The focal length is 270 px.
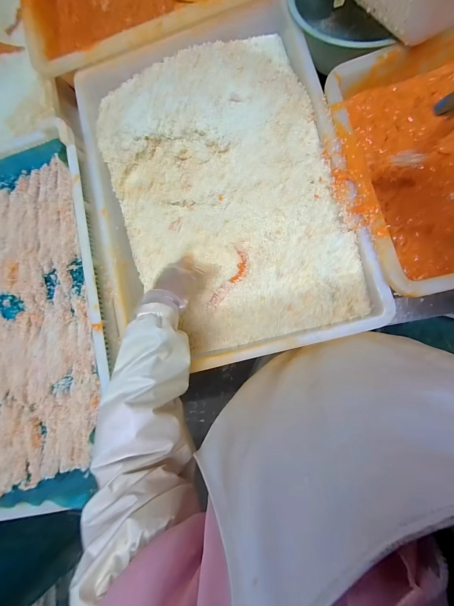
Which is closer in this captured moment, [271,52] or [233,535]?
[233,535]

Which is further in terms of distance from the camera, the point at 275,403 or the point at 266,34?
the point at 266,34

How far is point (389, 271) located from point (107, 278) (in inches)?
17.41

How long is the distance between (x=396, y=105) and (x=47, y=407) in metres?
0.769

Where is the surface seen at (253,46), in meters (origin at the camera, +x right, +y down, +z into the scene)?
(0.053, -0.493, 0.477)

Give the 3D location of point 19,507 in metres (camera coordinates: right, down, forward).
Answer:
(-0.295, 0.290, 0.418)

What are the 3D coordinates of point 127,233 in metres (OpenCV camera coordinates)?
(-0.193, -0.140, 0.527)

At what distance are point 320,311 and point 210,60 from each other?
48.1 cm

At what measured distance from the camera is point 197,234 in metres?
0.522

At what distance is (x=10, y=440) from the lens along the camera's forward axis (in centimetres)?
46.7

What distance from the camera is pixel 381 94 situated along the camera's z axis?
0.421 metres

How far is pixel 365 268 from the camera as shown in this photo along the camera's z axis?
394mm

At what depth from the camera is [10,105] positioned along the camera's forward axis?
0.555 meters

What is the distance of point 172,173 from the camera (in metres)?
0.496

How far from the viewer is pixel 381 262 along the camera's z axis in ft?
1.208

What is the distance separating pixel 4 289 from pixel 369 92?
28.57 inches

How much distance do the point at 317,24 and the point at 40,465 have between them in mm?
960

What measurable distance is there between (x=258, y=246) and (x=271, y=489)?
1.255ft

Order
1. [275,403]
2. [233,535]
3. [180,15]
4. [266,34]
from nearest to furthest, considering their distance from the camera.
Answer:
[233,535], [275,403], [180,15], [266,34]

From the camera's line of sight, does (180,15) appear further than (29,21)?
No

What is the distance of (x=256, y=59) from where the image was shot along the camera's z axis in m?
0.444

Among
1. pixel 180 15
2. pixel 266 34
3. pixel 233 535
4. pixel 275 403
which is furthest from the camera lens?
pixel 266 34

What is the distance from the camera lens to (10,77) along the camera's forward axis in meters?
0.574
